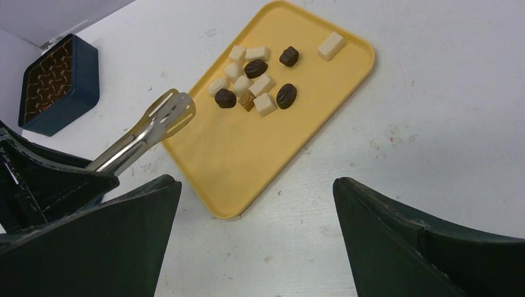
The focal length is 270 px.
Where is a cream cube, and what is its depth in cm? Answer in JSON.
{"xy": [265, 105], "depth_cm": 37.7}
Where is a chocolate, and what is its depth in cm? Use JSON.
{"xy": [255, 67], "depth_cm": 40.6}
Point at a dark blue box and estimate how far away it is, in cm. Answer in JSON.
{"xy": [60, 86], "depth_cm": 59.0}
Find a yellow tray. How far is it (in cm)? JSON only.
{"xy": [234, 148], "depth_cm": 39.5}
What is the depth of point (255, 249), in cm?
33.7
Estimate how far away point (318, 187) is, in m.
0.328
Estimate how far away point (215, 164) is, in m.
0.402
